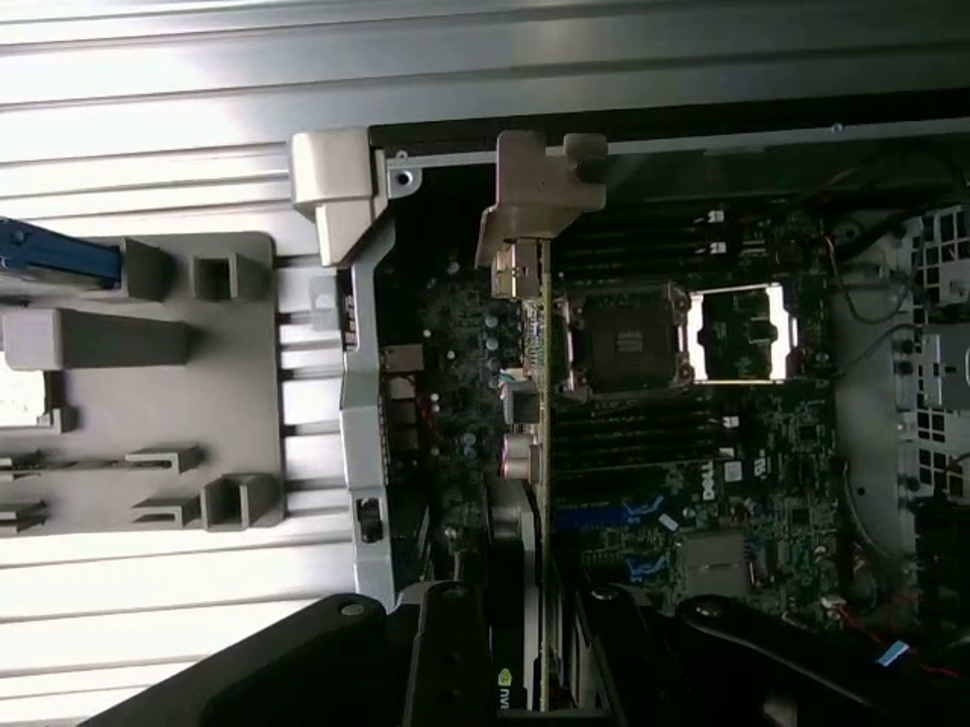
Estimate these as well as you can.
- How far off is the grey block at <237, 500> from whoever took this picture?
- ~16.0 inches.
- I'd like to know the width of the grey block at <237, 500>.
- ~2.2 inches.
